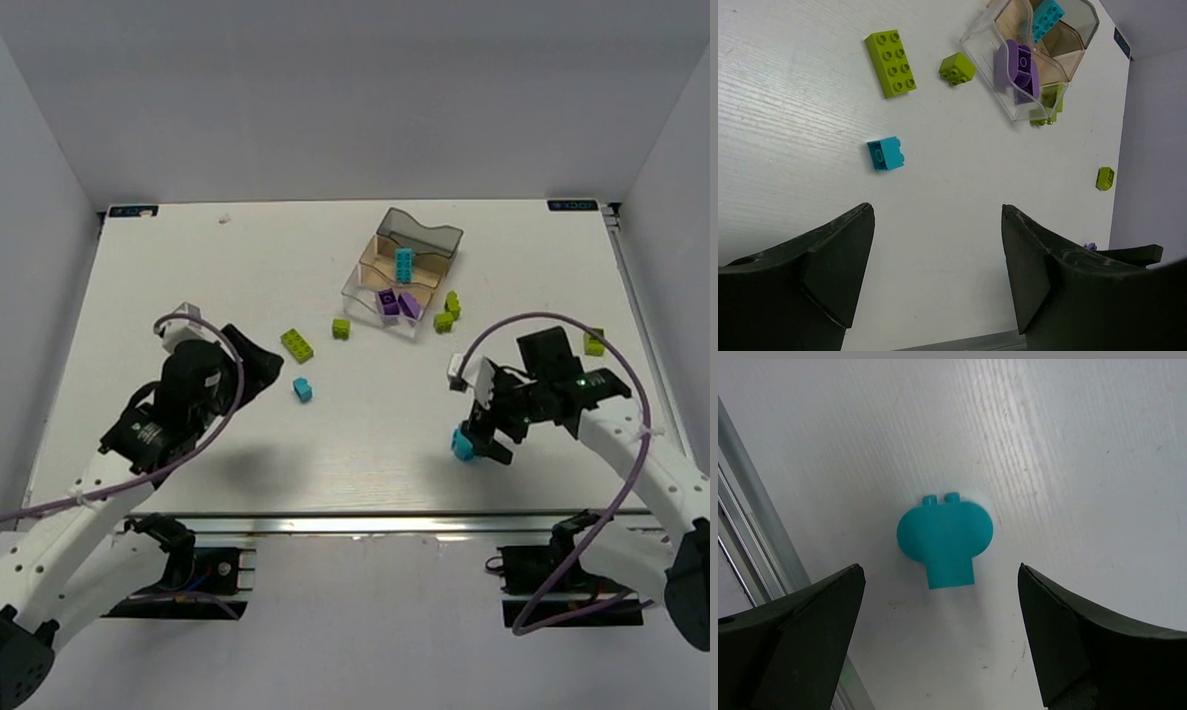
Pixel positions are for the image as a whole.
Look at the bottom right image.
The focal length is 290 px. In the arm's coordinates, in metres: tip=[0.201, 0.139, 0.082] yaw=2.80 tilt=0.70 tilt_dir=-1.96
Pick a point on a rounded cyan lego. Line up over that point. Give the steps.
Rounded cyan lego: at (945, 536)
Spot straight below the gripper: (940, 552)
Error right in the picture ≈ 0.003 m
Error up in the picture ≈ 0.010 m
Picture right, in the arm's axes = (cos(yaw), sin(yaw)) = (cos(2.80), sin(2.80)) = (-0.942, 0.335)
Picture up, in the arm's axes = (-sin(yaw), cos(yaw)) = (-0.335, -0.942)
Move = error right × picture right + error up × picture up = 0.003 × (-0.942, 0.335) + 0.010 × (-0.335, -0.942) = (-0.006, -0.008) m
Goal = tip + move = (0.201, 0.139) + (-0.006, -0.008) = (0.195, 0.131) m
Length of the move = √((-0.006)² + (-0.008)²) = 0.010 m
Lined up to begin with (within 0.02 m)? 0.010 < 0.02, so yes
